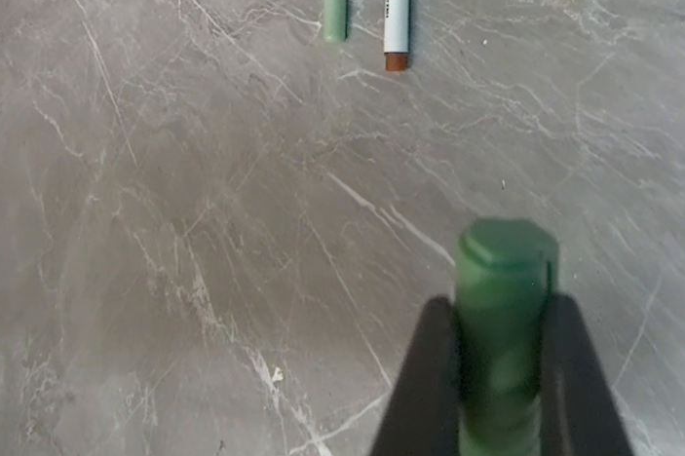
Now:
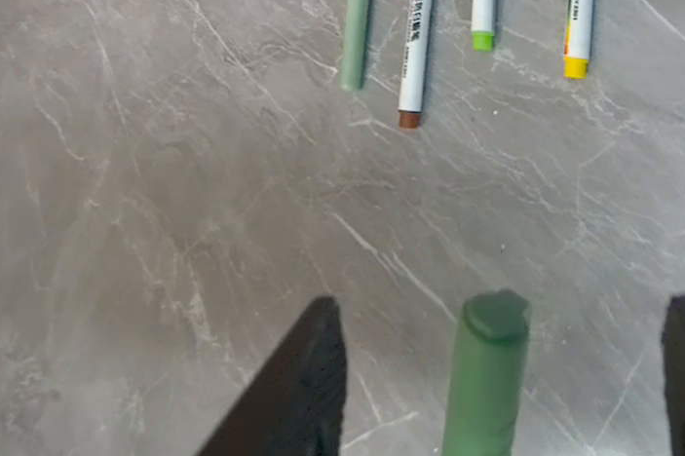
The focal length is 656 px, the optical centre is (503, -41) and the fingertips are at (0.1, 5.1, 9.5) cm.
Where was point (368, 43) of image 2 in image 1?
out of view
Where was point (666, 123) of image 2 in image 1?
[667, 24]
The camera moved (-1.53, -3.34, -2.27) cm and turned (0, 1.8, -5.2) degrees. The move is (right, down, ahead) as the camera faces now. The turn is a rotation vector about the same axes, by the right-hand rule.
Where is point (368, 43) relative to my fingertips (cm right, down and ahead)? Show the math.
Same point in image 1: out of view, so can't triangulate
Depth by eye: about 33.9 cm
Right of the camera: about -7.0 cm
Down from the camera: about 4.0 cm
Offset = (right, down, depth) - fingertips = (-7.0, 4.0, 33.9) - (0.1, 5.1, 9.5) = (-7.1, -1.1, 24.4) cm
Between the fingers? no
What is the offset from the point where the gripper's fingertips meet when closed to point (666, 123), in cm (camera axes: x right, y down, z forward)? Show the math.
Same point in image 1: (667, 24)
Lens distortion: small, but non-square pixels can throw off triangulation
Depth by eye: about 25.5 cm
Right of the camera: about 6.4 cm
Down from the camera: about 5.9 cm
Offset = (right, down, depth) - fingertips = (6.4, 5.9, 25.5) - (0.1, 5.1, 9.5) = (6.3, 0.8, 16.0) cm
Between the fingers? no
